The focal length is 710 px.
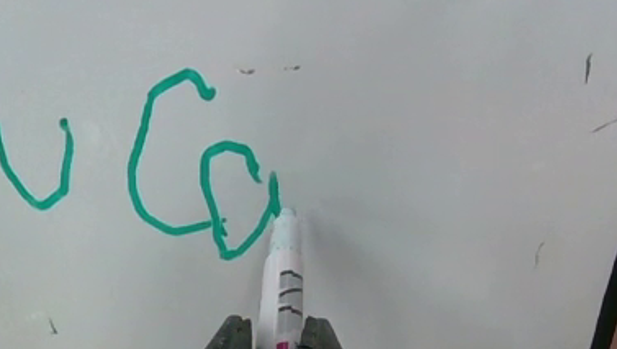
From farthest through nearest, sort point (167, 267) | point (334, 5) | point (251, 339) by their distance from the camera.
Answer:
point (167, 267) → point (334, 5) → point (251, 339)

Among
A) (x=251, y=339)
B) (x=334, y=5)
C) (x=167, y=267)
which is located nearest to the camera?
(x=251, y=339)

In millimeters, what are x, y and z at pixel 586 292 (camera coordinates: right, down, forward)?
(81, 34, 200)

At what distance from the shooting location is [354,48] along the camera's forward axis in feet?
0.641

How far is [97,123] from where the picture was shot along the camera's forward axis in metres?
0.209

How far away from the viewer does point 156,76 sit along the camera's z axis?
20.3 cm

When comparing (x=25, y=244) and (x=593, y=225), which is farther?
(x=25, y=244)

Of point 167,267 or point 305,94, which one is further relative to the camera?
point 167,267

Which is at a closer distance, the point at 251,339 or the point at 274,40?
the point at 251,339

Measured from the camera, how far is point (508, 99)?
190mm

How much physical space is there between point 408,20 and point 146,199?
0.094m

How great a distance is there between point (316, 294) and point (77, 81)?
0.094 meters

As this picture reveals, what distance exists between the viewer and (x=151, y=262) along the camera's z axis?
0.225m

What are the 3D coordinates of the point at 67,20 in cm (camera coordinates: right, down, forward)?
(-6.7, -4.2, 20.0)

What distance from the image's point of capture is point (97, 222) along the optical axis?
22.1 centimetres

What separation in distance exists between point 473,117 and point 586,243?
1.89 inches

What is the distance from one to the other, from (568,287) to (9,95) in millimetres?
172

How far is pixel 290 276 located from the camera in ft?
0.543

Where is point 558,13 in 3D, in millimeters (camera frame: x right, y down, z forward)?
(63, -40, 182)

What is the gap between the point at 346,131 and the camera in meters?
0.202

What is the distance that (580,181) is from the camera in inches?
7.53

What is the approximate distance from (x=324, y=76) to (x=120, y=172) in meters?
0.069

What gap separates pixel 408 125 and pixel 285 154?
3.6 cm
